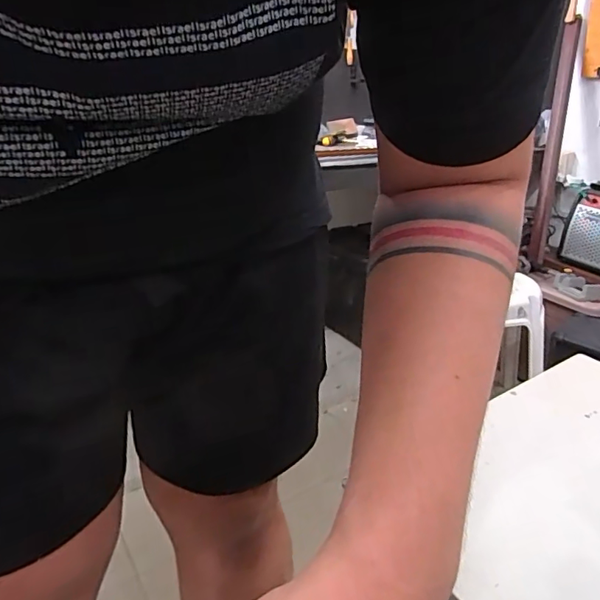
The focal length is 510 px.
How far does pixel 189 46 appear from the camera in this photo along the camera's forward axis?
0.203 m

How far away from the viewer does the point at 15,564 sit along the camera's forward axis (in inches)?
18.24

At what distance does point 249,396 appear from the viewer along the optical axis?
1.711 feet

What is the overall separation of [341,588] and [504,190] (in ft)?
0.749

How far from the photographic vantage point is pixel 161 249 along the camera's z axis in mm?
408

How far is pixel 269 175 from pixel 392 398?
0.234m

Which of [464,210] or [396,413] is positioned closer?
[396,413]

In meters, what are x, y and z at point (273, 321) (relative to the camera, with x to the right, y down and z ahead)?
(-0.019, 0.017, 0.497)

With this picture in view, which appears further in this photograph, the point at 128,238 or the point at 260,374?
the point at 260,374

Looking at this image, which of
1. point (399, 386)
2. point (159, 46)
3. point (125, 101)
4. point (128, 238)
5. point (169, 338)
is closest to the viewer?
point (159, 46)

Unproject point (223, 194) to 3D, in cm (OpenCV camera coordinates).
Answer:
(-5.5, -8.4, 41.0)

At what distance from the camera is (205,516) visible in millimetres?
558

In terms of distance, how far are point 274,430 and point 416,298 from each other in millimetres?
315

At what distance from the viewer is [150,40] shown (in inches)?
7.77

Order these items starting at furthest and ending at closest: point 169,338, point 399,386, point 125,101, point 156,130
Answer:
point 169,338
point 156,130
point 399,386
point 125,101

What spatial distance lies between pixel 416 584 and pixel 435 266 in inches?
5.97

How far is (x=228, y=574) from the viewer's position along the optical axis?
2.032ft

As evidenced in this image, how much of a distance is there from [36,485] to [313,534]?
0.827 m

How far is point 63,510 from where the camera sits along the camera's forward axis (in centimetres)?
47.9

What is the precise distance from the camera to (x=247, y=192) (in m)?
0.414

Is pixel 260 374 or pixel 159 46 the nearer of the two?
pixel 159 46

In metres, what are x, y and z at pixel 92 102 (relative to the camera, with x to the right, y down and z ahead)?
(-0.083, -0.084, 0.227)

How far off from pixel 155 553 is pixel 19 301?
89.8cm
